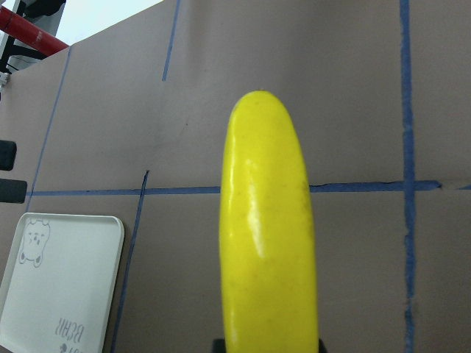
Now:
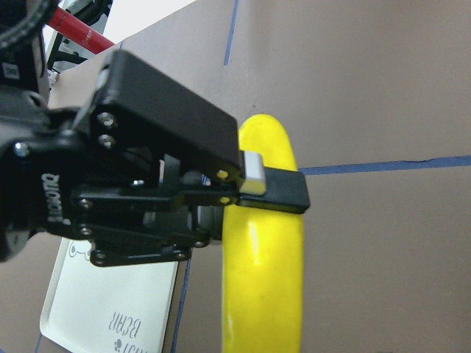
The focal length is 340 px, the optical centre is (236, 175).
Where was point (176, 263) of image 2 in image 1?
[115, 271]
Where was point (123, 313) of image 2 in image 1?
[68, 319]
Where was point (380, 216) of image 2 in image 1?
hidden
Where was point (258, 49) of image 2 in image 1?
[192, 68]
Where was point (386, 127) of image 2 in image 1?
hidden
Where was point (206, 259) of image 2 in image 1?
[143, 267]
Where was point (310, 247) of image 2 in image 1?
hidden
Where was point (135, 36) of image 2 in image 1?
[82, 42]
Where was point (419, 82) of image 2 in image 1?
[319, 113]
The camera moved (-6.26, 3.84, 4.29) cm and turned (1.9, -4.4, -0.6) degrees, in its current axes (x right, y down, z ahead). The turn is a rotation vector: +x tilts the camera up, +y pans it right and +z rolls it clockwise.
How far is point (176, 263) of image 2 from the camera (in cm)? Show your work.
Same point in image 1: (115, 271)
Lens distortion: small
Without the rotation = (115, 271) rotated by (-1.9, 4.4, 0.6) degrees = (142, 280)
Disparity in x = 142 − 176 = -34 px
Pixels from centre = 142 − 236 = -94 px
Depth = (focal length × move right − pixels from centre × move ahead) / disparity = (340 × (-6.26) − (-94) × 4.29) / (-34) = (-2128.4 − (-403.26)) / (-34) = -1725.14 / (-34) = 50.7 cm
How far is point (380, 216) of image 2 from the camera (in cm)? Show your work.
Same point in image 1: hidden, so can't triangulate
Depth ≈ 34.6 cm
